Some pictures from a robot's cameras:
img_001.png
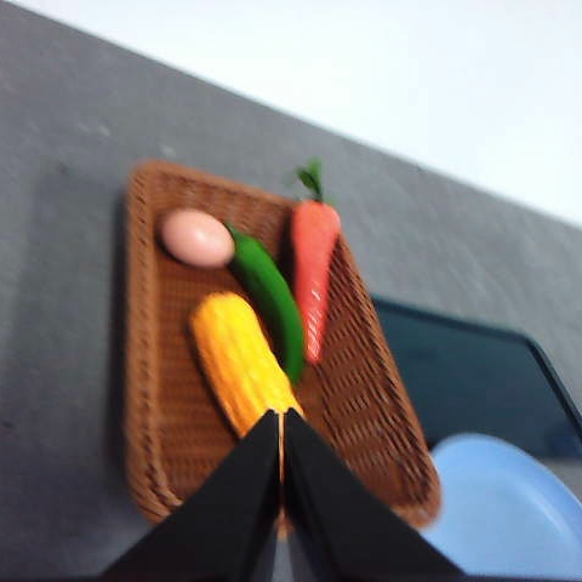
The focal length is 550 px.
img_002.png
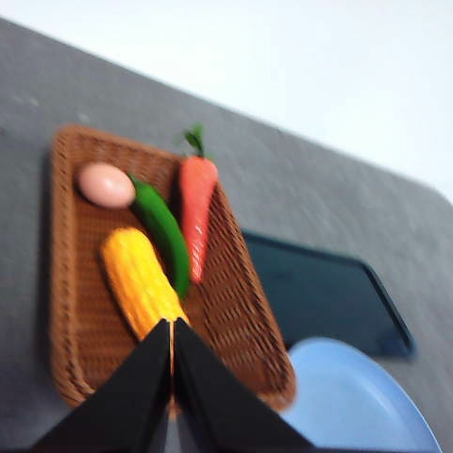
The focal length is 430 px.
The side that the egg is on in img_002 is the left.
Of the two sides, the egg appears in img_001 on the left.
